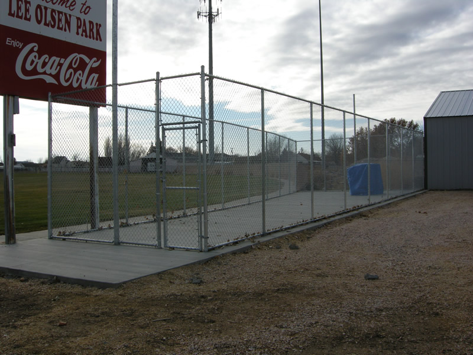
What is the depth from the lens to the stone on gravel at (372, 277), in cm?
559.8
